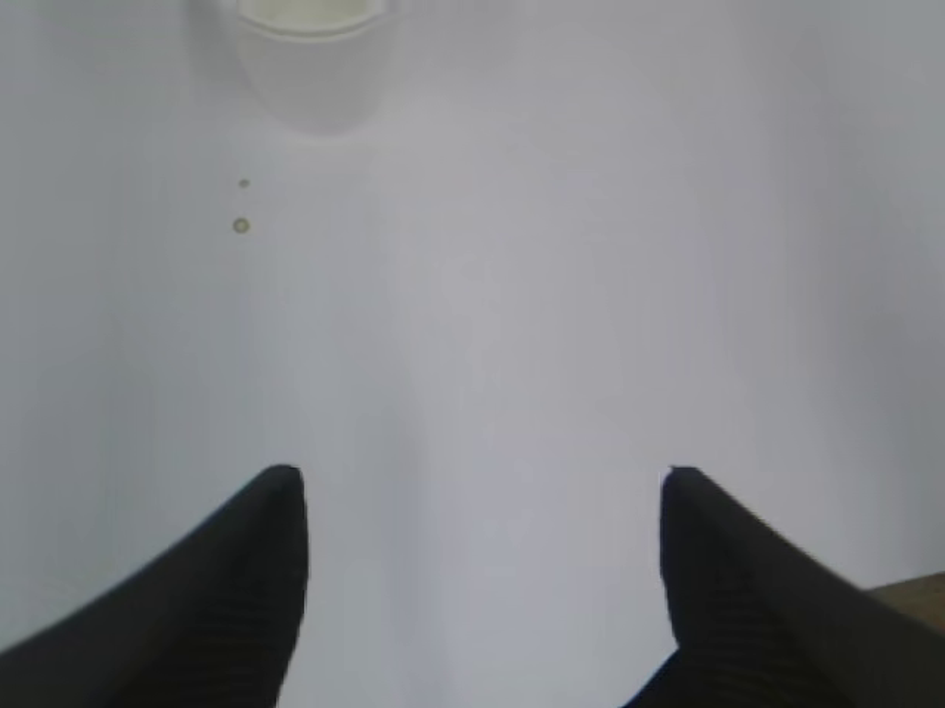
| end-effector offset to the cup (centimeters) | left 6.5 / up 6.7 / forward 19.6 |
